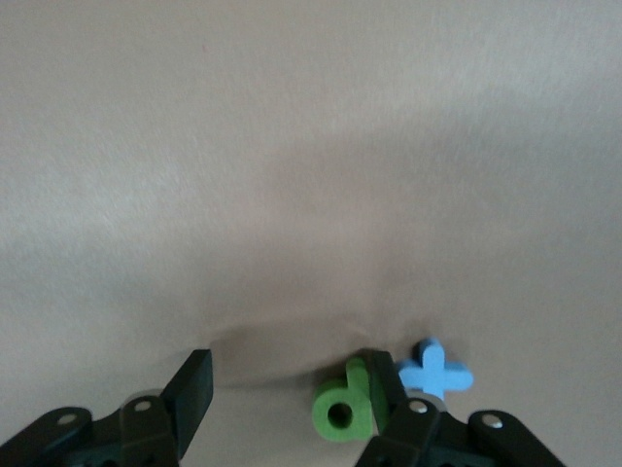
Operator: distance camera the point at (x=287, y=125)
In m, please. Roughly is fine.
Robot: The camera is 0.14 m from the point at (x=287, y=125).
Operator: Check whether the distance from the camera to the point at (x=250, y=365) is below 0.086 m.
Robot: nope
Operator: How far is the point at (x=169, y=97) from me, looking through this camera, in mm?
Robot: Somewhere near 142 mm.
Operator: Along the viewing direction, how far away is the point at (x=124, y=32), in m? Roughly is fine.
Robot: 0.14 m from the camera.
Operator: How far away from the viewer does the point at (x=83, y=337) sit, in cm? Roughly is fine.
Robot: 16 cm or so.
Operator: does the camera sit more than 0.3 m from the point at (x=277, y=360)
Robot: nope
